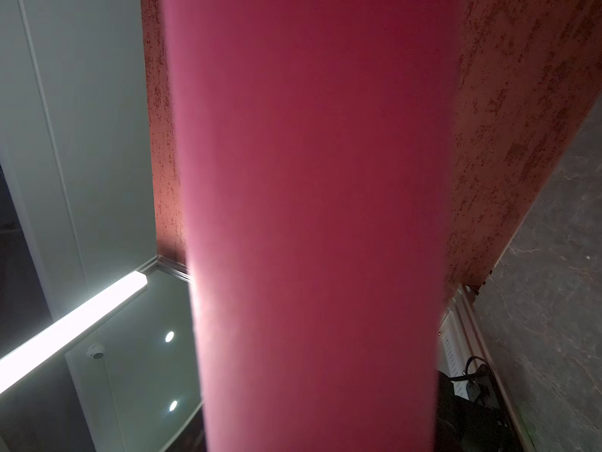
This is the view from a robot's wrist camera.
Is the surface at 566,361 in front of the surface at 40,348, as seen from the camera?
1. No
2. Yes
2
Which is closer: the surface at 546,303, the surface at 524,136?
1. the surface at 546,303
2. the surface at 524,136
1
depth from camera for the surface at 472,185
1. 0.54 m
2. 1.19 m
1
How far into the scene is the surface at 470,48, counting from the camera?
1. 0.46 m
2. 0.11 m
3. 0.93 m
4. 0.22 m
1
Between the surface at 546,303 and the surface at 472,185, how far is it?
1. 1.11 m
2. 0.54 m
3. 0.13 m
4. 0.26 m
4
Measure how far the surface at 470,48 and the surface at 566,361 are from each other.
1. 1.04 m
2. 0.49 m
2
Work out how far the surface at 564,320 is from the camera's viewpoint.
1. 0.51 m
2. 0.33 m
2
